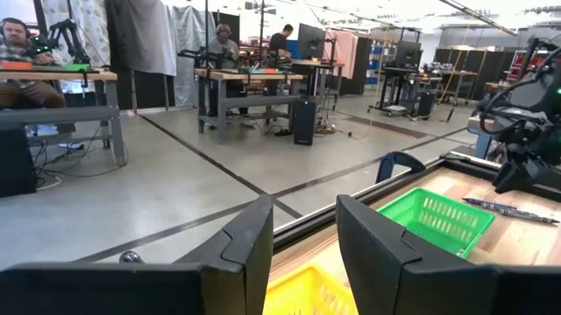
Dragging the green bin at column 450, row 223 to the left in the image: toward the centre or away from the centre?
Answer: toward the centre
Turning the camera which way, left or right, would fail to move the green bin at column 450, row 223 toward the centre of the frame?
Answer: left
